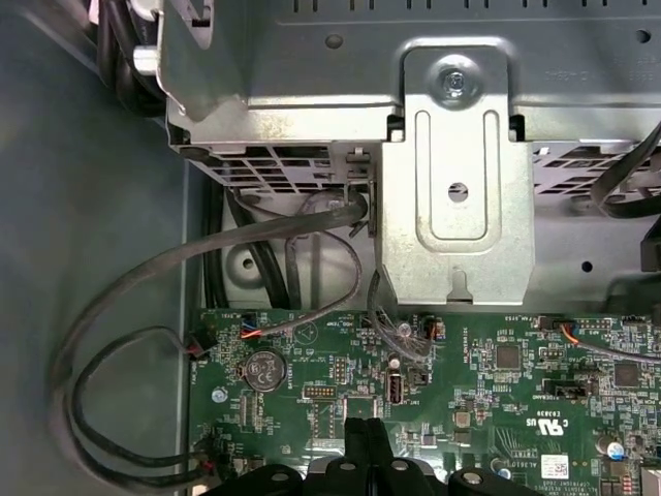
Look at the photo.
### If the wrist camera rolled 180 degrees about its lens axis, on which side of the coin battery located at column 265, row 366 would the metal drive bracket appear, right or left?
left

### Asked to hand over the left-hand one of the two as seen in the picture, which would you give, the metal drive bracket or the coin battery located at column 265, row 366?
the coin battery

